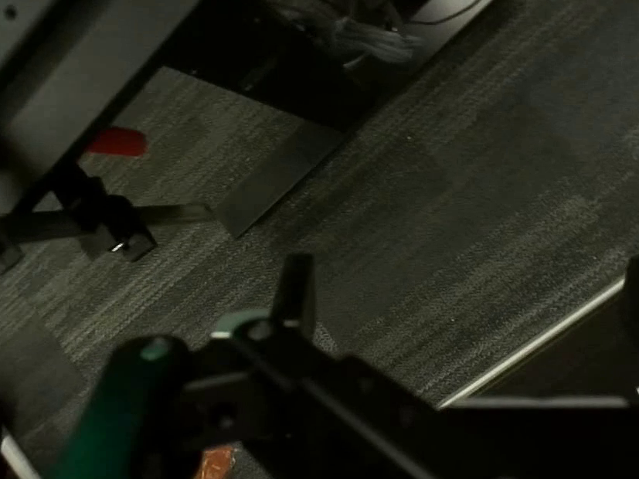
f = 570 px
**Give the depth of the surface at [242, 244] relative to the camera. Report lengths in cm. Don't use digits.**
one hundred twenty-eight centimetres

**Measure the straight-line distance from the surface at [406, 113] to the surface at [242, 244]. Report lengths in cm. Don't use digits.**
forty-six centimetres

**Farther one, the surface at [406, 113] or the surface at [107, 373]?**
the surface at [406, 113]

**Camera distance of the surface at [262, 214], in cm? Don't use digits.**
one hundred eighteen centimetres

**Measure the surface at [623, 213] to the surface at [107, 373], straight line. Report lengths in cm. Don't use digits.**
one hundred sixteen centimetres

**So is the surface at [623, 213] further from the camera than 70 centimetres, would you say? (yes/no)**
yes

